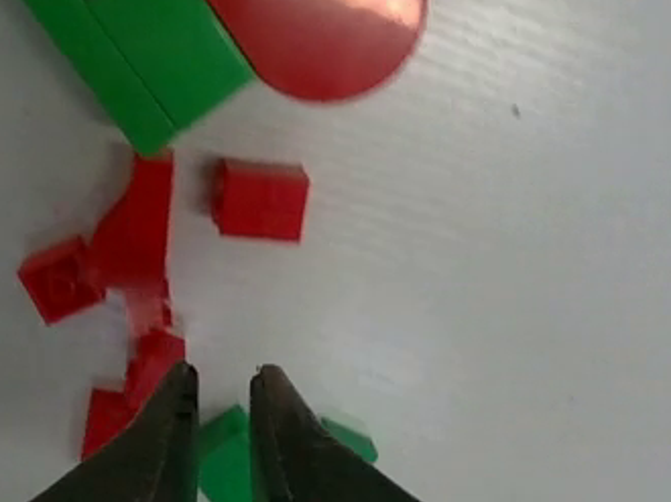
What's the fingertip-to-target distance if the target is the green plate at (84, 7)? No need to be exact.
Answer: The gap from the gripper tips to the green plate at (84, 7) is around 8 centimeters.
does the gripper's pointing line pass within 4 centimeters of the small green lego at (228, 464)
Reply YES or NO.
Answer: NO
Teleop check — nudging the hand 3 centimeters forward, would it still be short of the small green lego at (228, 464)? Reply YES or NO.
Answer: NO
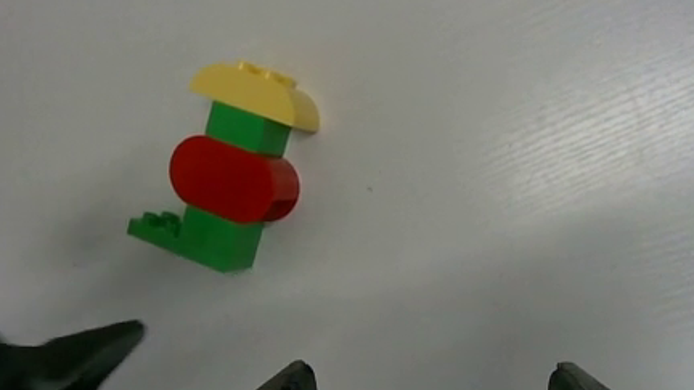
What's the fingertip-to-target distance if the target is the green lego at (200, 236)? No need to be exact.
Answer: The gap from the gripper tips to the green lego at (200, 236) is around 22 centimeters.
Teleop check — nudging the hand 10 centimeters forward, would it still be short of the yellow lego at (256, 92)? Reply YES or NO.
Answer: YES
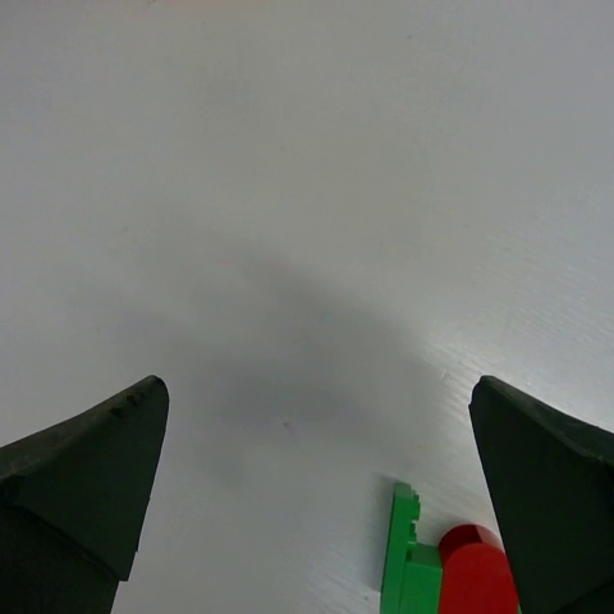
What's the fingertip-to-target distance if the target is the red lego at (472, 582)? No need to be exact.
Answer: The gap from the gripper tips to the red lego at (472, 582) is around 17 centimeters.
